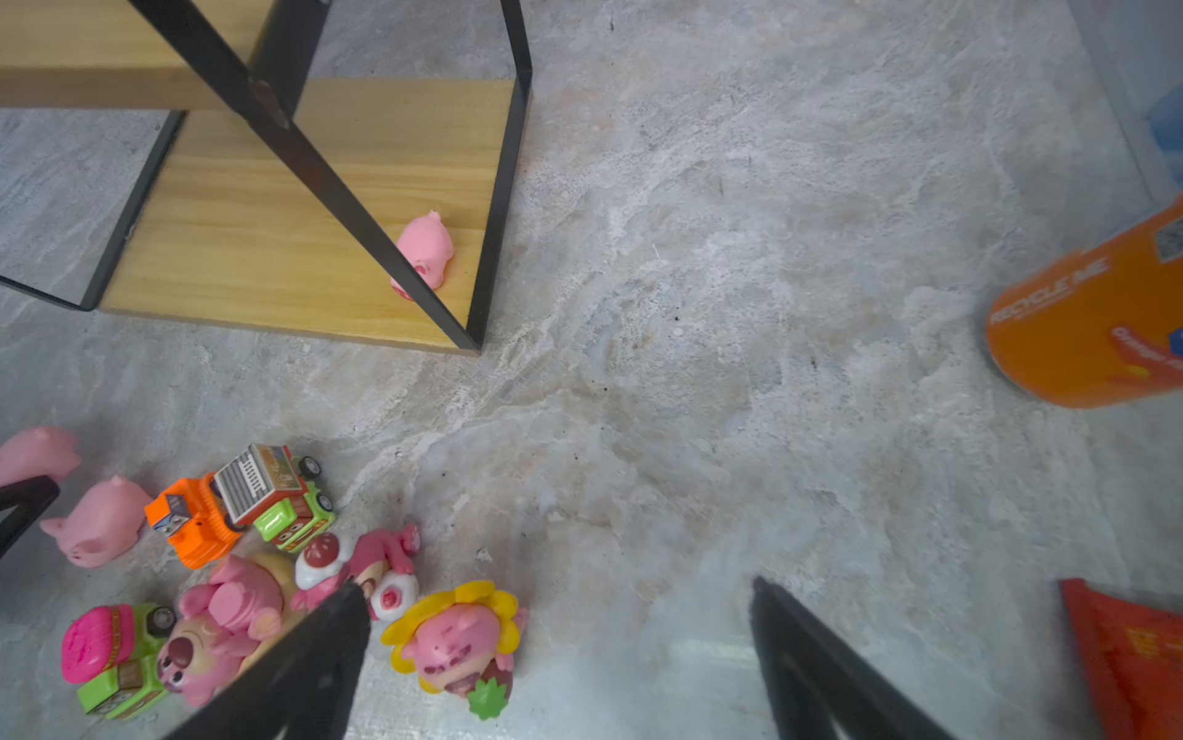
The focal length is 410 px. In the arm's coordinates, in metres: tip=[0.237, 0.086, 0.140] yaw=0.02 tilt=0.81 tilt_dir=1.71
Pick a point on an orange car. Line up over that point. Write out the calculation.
Orange car: at (187, 504)
Spot straight below the gripper: (587, 560)
Offset right in the image ≈ -0.218 m
Offset up in the image ≈ 0.028 m
Image right, in the arm's axes = (cos(yaw), sin(yaw)) = (cos(0.02), sin(0.02)) = (1.000, 0.020)
Image up, in the arm's axes = (-sin(yaw), cos(yaw)) = (-0.020, 1.000)
Move = offset right * image right + offset up * image up = -0.218 * (1.000, 0.020) + 0.028 * (-0.020, 1.000) = (-0.219, 0.024) m
New position = tip + move = (0.237, 0.086) + (-0.219, 0.024) = (0.018, 0.110) m
Length of the move = sqrt((-0.219)^2 + 0.024^2) = 0.220 m
Lined up before moving (within 0.02 m)? 0.220 >= 0.02, so no
